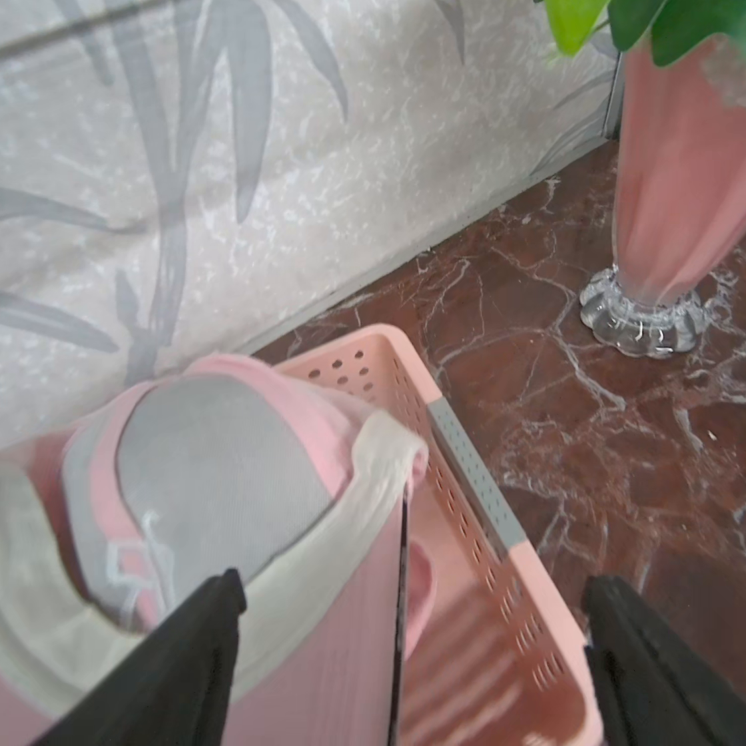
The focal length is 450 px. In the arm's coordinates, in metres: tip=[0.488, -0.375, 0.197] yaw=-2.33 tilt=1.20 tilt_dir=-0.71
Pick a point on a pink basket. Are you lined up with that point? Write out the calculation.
Pink basket: pixel (495, 669)
Where the gripper would land if it went straight down: (447, 696)
Error right in the image ≈ 0.026 m
Error up in the image ≈ 0.011 m
Image right, in the arm's axes = (cos(yaw), sin(yaw)) = (cos(-2.33), sin(-2.33)) = (-0.688, -0.725)
Image up, in the arm's axes = (-sin(yaw), cos(yaw)) = (0.725, -0.688)
Move = error right × image right + error up × image up = 0.026 × (-0.688, -0.725) + 0.011 × (0.725, -0.688) = (-0.010, -0.026) m
New position = tip + move = (0.488, -0.375) + (-0.010, -0.026) = (0.478, -0.401) m
Length of the move = √((-0.010)² + (-0.026)²) = 0.028 m
Lined up (within 0.02 m)? 0.028 ≥ 0.02, so no
